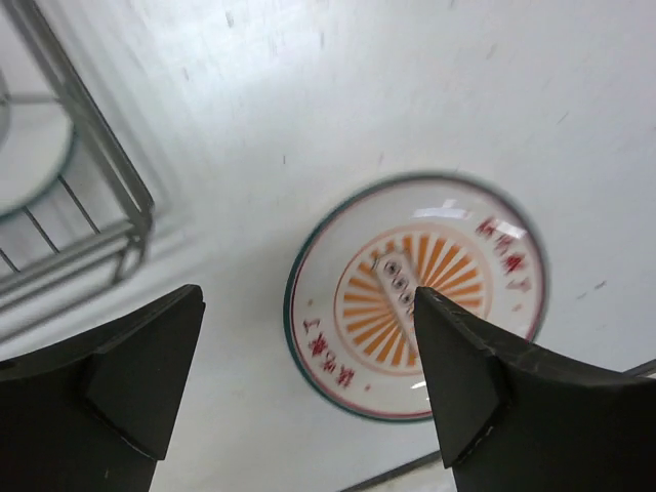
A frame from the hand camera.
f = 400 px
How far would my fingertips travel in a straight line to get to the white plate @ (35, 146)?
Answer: 22.1 cm
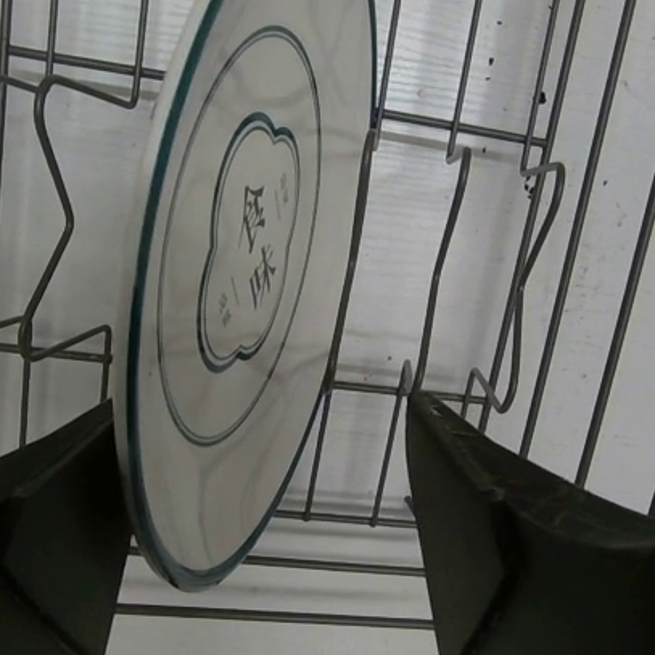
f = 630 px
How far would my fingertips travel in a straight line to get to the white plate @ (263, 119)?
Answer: 7.2 cm
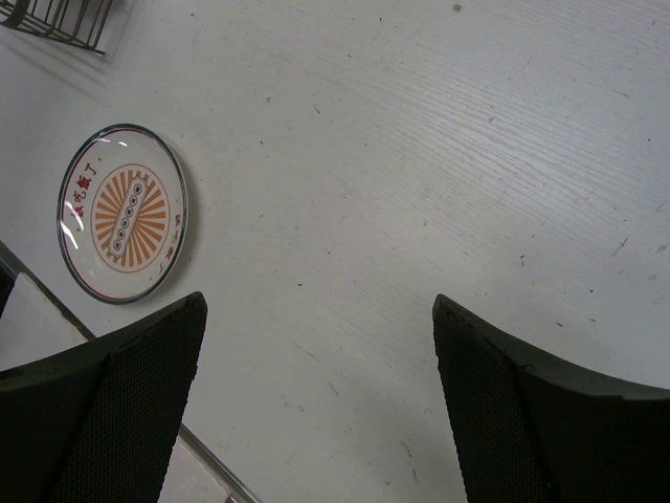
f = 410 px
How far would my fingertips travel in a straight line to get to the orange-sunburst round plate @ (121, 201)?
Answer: 41.6 cm
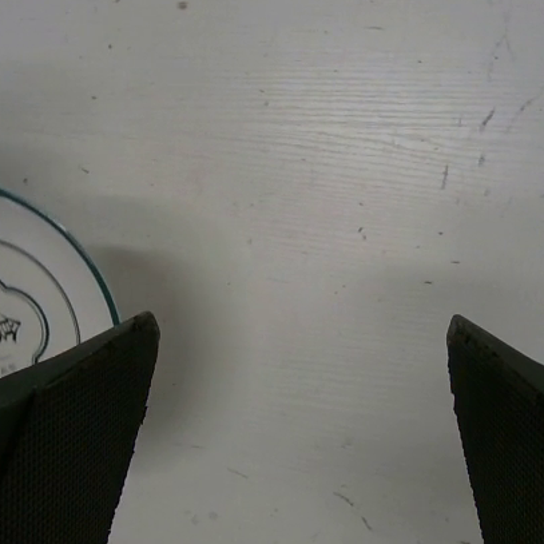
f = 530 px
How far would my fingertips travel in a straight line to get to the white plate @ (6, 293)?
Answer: 24.3 cm
